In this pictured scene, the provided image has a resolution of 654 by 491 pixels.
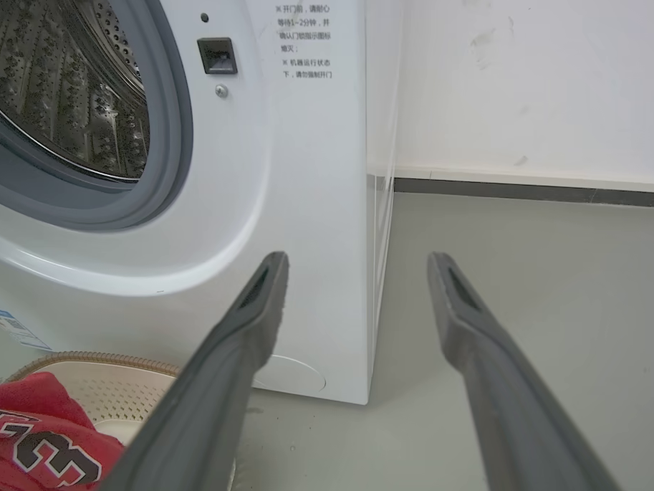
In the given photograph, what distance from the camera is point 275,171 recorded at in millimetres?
261

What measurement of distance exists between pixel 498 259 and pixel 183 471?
77.4cm

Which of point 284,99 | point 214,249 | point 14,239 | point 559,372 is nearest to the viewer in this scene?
point 284,99

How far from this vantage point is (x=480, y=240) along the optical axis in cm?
77.5

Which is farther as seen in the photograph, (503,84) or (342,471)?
(503,84)

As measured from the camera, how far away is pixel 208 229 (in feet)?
1.145

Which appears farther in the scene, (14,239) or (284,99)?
(14,239)

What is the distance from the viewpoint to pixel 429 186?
0.919 m

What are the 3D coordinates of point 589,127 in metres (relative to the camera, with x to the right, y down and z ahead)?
(0.578, -0.261, 0.717)

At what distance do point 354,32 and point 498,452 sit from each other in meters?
0.202

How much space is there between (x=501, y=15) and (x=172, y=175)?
68.4 centimetres

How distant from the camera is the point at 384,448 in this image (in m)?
0.484

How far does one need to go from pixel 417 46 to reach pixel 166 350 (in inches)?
28.73

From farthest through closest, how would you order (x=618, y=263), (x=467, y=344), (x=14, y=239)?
(x=618, y=263)
(x=14, y=239)
(x=467, y=344)

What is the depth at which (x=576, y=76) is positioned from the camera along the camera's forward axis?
66.2cm

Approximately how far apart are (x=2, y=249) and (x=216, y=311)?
0.280 metres

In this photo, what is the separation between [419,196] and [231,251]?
2.276 ft

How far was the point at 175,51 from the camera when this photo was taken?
0.241 meters

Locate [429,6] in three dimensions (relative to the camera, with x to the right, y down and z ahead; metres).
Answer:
(0.200, -0.469, 0.658)

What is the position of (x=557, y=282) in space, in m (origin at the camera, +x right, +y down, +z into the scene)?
(0.458, 0.074, 0.662)

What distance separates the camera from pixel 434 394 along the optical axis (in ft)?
1.744

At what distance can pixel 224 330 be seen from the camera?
0.272ft

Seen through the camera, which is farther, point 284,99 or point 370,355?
point 370,355
